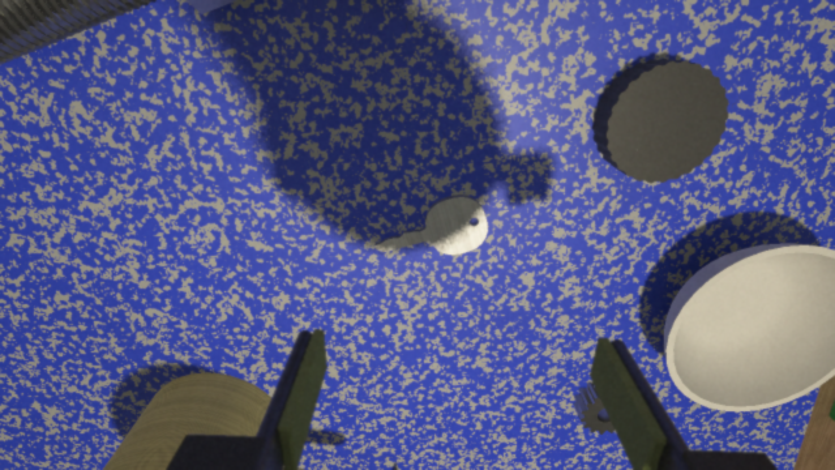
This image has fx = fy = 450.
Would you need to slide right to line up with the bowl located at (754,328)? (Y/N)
Y
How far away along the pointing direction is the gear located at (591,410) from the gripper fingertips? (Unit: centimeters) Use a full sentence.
The forward distance from the fingertips along the gripper's pointing direction to the gear located at (591,410) is 8.1cm.
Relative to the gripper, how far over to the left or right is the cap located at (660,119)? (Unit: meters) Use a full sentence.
To line the gripper up with the cap located at (660,119), it needs to move 0.077m right.
